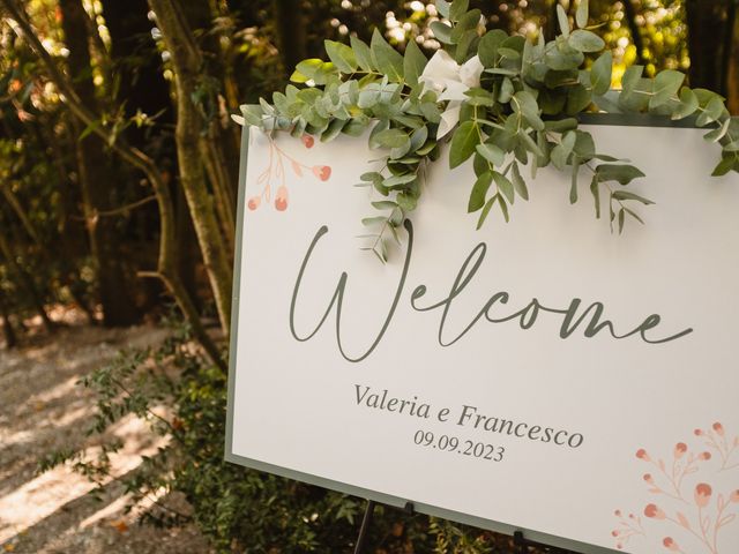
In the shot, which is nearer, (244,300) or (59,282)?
(244,300)

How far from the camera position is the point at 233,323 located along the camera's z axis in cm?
141

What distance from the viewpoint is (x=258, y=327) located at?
4.54 ft

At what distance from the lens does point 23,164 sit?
15.4 ft

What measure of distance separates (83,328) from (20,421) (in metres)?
1.32

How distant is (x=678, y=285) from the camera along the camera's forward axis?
3.44 ft

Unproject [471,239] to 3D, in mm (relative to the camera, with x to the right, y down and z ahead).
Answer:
(167, -61, 1156)

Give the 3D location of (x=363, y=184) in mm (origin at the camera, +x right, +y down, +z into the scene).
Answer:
(-11, -158, 1201)

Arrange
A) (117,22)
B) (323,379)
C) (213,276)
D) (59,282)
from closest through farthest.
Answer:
(323,379) → (213,276) → (117,22) → (59,282)

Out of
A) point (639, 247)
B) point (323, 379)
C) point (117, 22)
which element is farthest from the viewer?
point (117, 22)

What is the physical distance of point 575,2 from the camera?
2.71 meters

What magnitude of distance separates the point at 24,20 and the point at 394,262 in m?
1.48

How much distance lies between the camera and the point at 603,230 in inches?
42.3

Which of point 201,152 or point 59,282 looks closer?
point 201,152

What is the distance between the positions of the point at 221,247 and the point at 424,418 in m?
1.21

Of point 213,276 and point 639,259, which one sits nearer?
point 639,259

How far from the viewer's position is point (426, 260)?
3.93 ft

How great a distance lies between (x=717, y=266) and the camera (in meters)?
1.02

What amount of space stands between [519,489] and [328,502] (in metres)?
0.94

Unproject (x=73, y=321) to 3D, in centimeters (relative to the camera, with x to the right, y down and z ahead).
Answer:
(-208, 31, 496)

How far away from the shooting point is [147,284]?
4625mm

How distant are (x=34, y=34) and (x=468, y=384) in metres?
1.65

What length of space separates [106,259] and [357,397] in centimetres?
350
